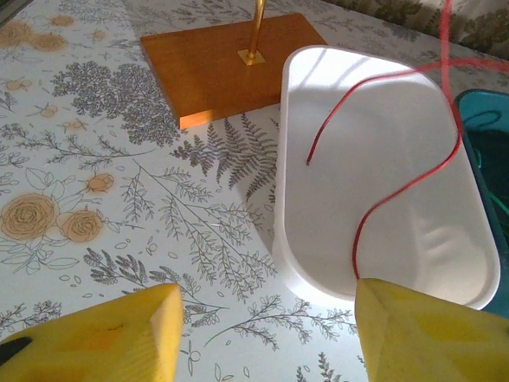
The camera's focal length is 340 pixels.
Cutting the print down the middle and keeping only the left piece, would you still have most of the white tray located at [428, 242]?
no
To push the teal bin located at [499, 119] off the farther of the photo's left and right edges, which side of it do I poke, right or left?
right
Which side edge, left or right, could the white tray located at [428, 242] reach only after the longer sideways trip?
left
